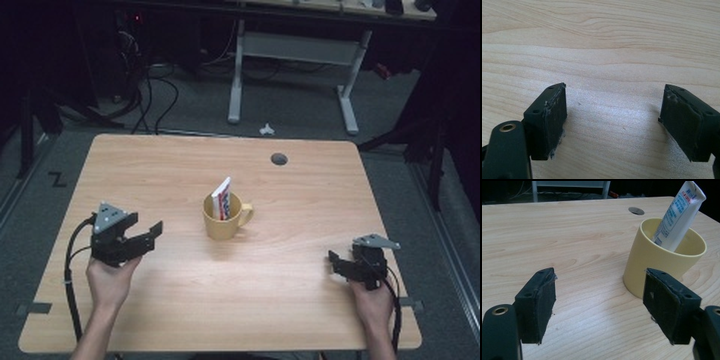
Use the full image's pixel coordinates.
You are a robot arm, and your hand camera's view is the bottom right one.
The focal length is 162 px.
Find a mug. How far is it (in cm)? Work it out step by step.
Position in the image: (661, 258)
Edge pixels: (630, 251), (687, 270)
Apparent span = sqrt((687 - 630)^2 + (270 - 251)^2) = 60 px
Actual span ≈ 7.6 cm
Distance from the camera = focal length * actual span / apparent span = 162 * 7.6 / 60 = 20.5 cm
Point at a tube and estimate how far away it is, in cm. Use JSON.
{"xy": [677, 212], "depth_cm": 18.1}
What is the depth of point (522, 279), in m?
0.25
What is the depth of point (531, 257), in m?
0.29
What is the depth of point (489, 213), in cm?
36.1
